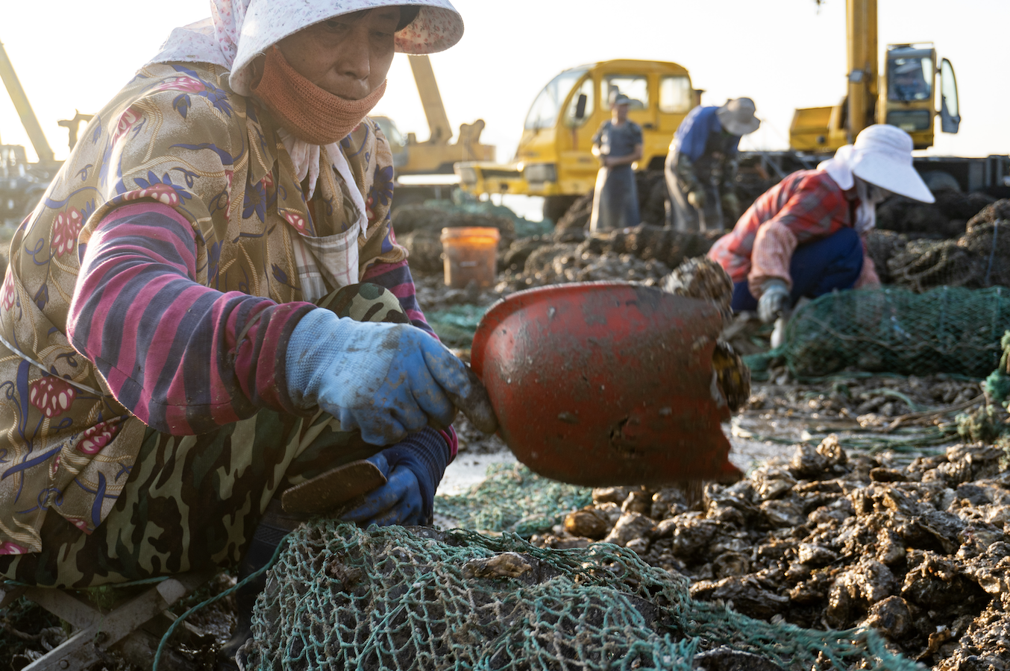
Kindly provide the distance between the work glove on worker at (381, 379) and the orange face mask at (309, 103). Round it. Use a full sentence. As the crow flies, the work glove on worker at (381, 379) to the orange face mask at (309, 103) is 41 centimeters.
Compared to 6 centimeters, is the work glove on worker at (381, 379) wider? Yes
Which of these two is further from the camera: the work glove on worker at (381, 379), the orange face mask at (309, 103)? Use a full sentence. From the camera's viewpoint, the farther of the work glove on worker at (381, 379) and the orange face mask at (309, 103) is the orange face mask.
